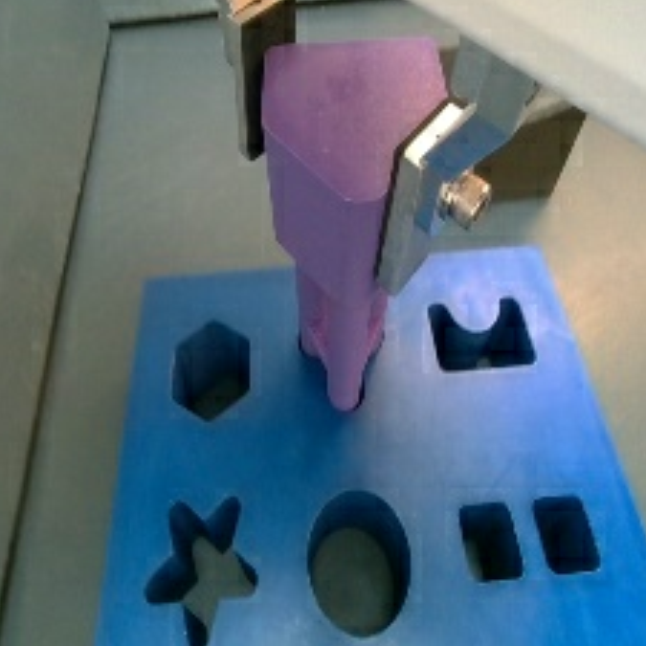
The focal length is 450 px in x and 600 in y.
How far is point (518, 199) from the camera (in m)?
0.338
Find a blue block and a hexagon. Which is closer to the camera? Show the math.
Blue block: pixel (558, 389), depth ≈ 21.9 cm
Hexagon: pixel (205, 366), depth ≈ 25.8 cm
Depths: 21.9 < 25.8
Closer: blue block
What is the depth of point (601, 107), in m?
0.062
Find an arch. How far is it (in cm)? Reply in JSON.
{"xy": [478, 340], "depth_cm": 23.9}
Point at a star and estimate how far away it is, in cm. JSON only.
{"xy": [205, 561], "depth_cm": 23.3}
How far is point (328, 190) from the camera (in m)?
0.125
